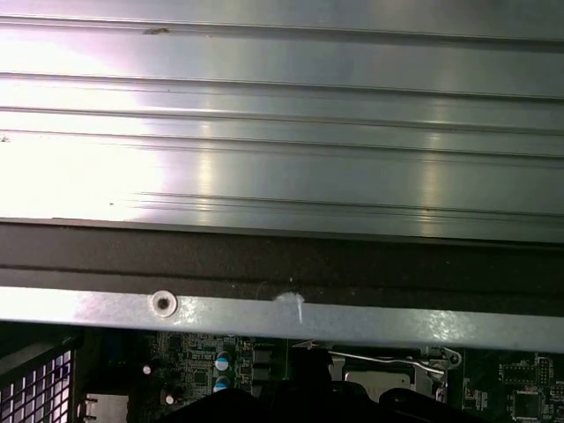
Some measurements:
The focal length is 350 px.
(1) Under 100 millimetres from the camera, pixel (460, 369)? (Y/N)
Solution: N
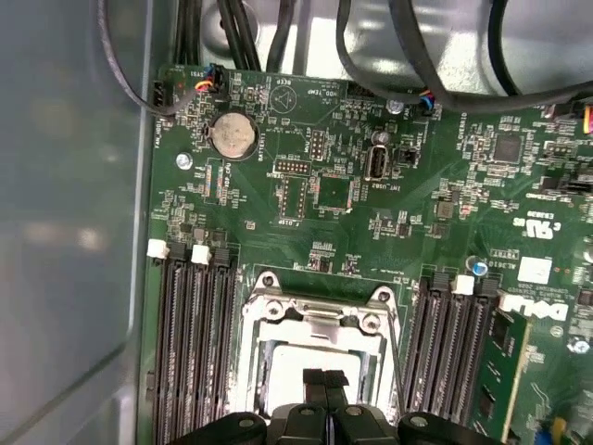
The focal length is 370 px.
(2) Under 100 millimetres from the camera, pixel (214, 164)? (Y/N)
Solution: N
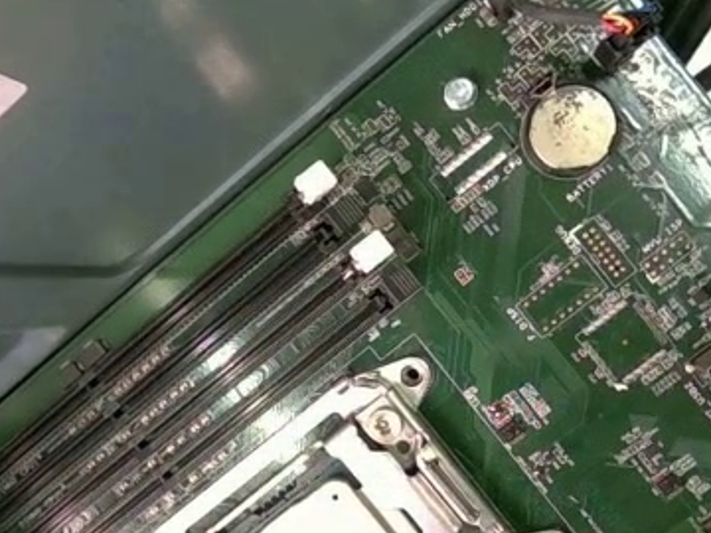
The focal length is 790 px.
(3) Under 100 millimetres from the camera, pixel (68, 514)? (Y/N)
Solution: N
